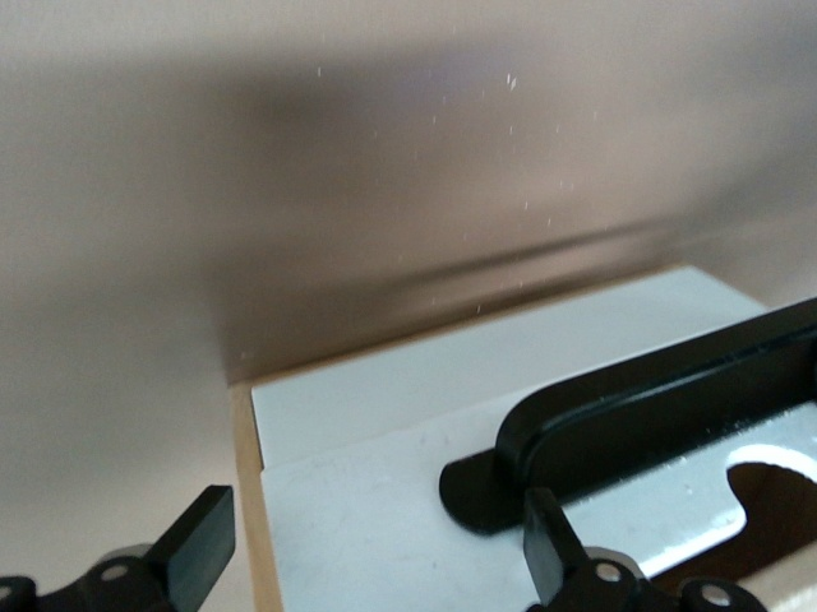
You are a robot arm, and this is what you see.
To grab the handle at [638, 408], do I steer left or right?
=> right
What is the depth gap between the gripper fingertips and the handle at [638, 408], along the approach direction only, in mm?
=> roughly 39mm
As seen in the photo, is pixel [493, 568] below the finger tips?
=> yes
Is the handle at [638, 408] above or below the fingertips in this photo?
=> above
